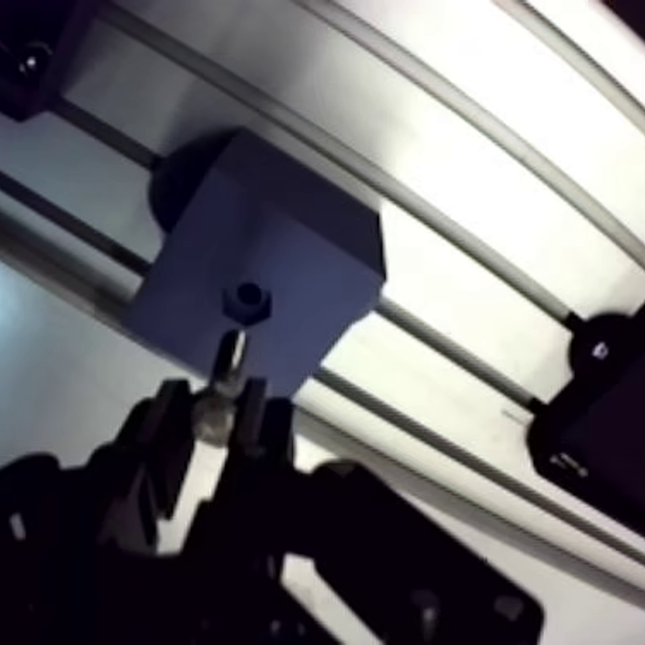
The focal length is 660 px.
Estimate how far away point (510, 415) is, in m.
0.348
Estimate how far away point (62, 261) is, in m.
0.311
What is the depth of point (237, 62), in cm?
26.0
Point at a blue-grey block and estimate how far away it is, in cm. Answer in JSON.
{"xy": [271, 229], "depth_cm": 22.6}
